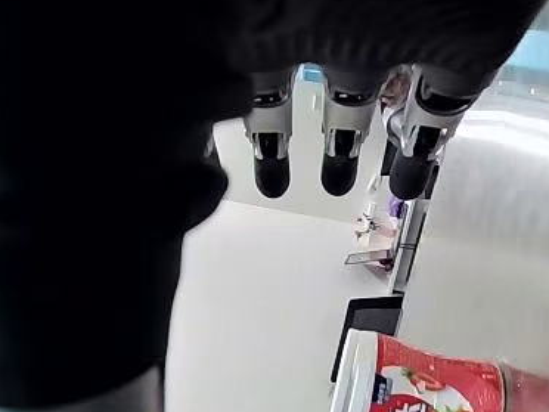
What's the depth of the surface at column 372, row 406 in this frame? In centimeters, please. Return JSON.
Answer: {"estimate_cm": 23.9}
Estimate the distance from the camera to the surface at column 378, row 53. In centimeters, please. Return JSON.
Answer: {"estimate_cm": 8.2}
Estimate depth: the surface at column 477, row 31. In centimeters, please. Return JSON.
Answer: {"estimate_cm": 8.0}
